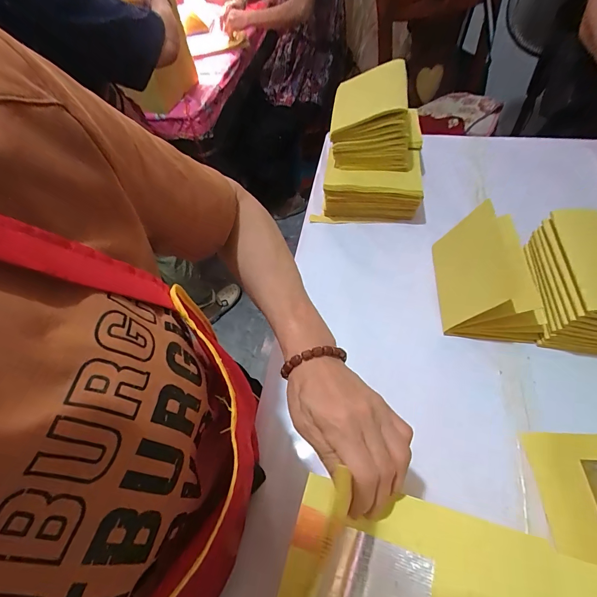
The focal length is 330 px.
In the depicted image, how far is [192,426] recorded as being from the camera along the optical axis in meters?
0.183

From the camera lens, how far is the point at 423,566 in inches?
9.04

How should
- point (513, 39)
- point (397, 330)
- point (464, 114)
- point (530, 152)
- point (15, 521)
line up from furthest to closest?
point (513, 39) > point (464, 114) > point (530, 152) > point (397, 330) > point (15, 521)

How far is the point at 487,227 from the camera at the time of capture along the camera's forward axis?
0.485 meters

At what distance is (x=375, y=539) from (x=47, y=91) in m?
0.337

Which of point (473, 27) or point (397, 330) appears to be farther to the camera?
point (473, 27)

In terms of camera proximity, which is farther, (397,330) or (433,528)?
(397,330)

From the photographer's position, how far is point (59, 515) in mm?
131

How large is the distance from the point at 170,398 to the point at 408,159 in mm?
536

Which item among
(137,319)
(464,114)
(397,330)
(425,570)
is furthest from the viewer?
(464,114)

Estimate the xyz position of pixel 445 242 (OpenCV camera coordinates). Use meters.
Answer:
(0.235, -0.089, 0.531)

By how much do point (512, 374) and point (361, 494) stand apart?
316mm

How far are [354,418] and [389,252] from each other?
0.394 metres

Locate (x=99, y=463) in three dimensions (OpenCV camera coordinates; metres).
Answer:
(-0.085, 0.071, 0.143)

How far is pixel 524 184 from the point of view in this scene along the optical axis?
722mm

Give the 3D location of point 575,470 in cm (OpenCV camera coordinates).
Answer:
(30.6, 19.0, 36.7)

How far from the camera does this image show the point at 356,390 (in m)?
0.255

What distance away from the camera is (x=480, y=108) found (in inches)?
47.00

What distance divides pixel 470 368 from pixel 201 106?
3.556ft

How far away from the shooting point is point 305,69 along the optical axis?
1.353 metres

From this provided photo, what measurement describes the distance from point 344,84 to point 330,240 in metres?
0.305

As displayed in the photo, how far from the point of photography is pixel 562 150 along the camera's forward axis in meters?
0.697

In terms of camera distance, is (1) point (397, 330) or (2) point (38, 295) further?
(1) point (397, 330)
